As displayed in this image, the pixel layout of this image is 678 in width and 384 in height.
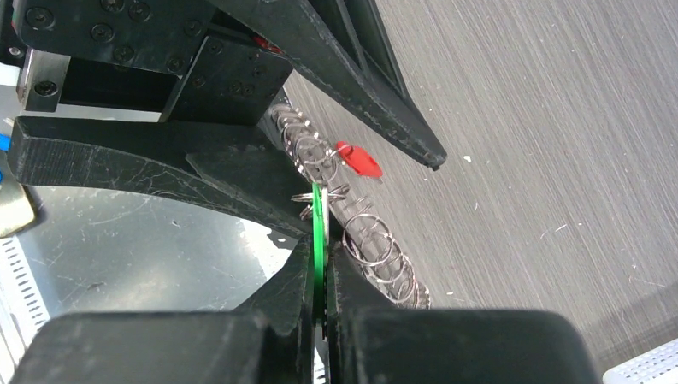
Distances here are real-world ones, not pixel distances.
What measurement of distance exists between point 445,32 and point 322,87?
462 millimetres

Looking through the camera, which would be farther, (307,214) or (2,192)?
(2,192)

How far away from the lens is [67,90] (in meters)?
0.115

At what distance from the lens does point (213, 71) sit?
13.7 centimetres

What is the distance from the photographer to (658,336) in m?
0.489

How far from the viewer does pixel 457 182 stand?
509 millimetres

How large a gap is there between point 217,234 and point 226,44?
434 millimetres

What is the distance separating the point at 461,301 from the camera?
0.506 meters

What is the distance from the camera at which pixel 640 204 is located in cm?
49.3

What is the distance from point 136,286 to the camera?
1.759 ft

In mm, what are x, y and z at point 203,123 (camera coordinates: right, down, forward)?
(-54, -27, 147)

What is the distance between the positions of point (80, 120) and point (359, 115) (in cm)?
8.8

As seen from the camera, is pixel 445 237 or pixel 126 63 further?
pixel 445 237

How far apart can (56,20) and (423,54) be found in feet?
1.578

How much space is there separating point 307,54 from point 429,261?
1.456ft

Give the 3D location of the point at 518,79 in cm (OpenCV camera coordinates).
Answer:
(24.2, -15.1, 50.6)

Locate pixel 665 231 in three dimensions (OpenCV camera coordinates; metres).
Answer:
(0.428, 0.052, 0.490)

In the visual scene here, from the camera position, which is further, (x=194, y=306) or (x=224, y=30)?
(x=194, y=306)

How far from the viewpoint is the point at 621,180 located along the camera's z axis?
495 millimetres

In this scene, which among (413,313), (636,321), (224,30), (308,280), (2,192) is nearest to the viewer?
(413,313)

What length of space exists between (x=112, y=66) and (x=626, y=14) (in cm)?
61.9

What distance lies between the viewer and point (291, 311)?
0.075 meters

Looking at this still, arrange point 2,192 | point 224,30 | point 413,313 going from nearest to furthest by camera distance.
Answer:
point 413,313
point 224,30
point 2,192
